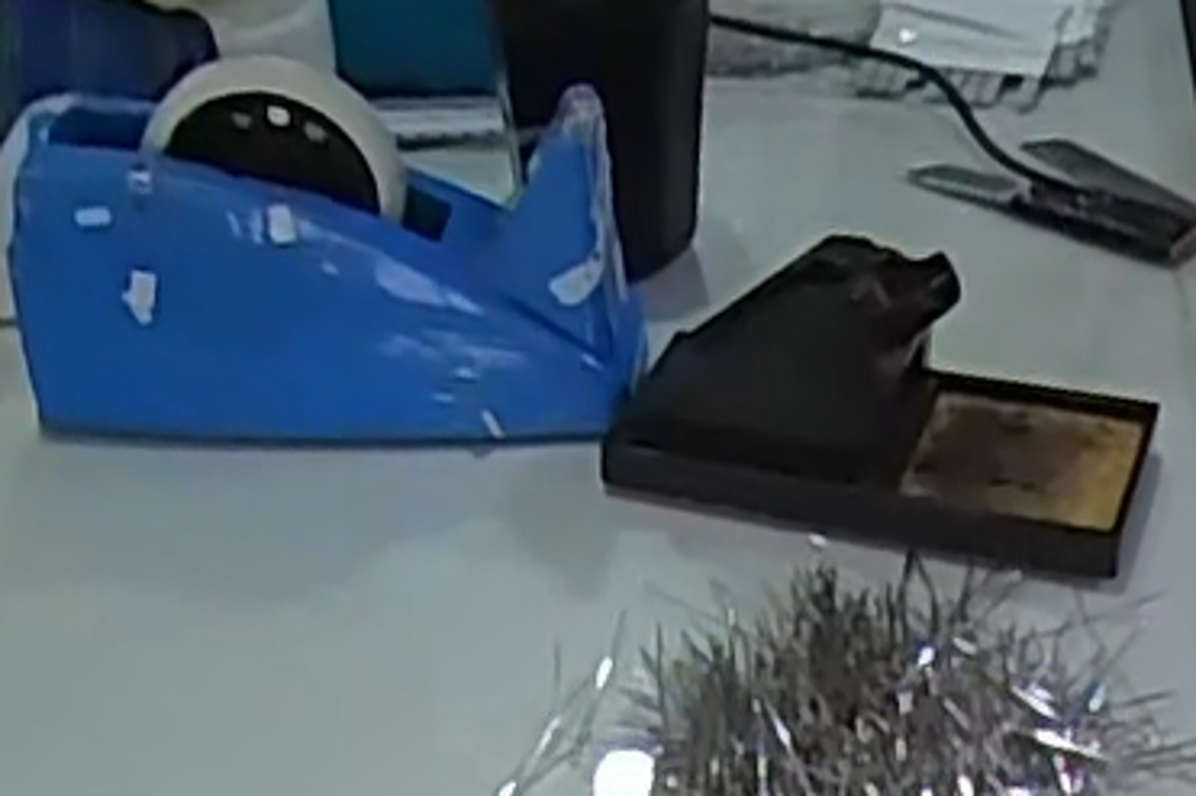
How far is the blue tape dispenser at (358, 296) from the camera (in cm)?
63.2
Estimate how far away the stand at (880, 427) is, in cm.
56.8
